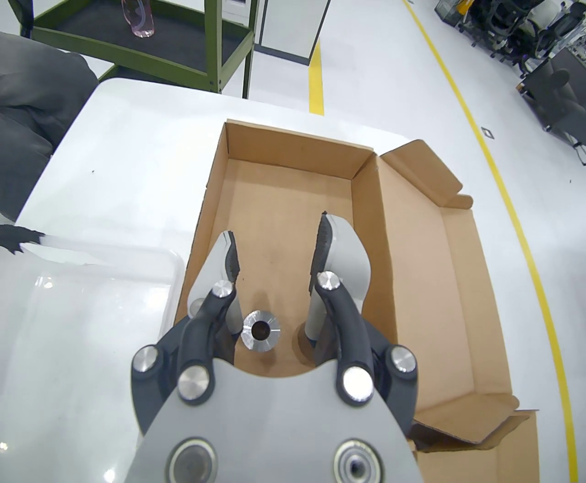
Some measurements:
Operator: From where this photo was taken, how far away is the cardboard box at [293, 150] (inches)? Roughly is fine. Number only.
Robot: 12
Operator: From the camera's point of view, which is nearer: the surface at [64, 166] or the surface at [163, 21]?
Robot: surface at [64, 166]
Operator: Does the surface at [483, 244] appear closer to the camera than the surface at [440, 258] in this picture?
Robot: No
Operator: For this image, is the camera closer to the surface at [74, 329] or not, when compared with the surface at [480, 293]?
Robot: Yes
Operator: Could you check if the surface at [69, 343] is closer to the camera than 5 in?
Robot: No
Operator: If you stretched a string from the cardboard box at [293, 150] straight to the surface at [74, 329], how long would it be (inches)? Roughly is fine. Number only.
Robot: 13
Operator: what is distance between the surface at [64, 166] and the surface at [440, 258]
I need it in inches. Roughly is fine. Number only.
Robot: 23
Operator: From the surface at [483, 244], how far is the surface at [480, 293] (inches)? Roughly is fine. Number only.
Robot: 47
